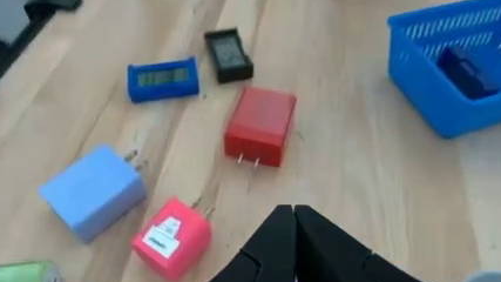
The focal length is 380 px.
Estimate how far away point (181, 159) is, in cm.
30.2
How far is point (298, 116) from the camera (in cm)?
33.0
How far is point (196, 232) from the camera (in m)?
0.228
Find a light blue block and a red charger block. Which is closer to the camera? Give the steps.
Light blue block: pixel (95, 189), depth: about 25.2 cm
Red charger block: pixel (257, 133), depth: about 28.2 cm
Compare the depths: 25.2 < 28.2
Closer to the camera: light blue block
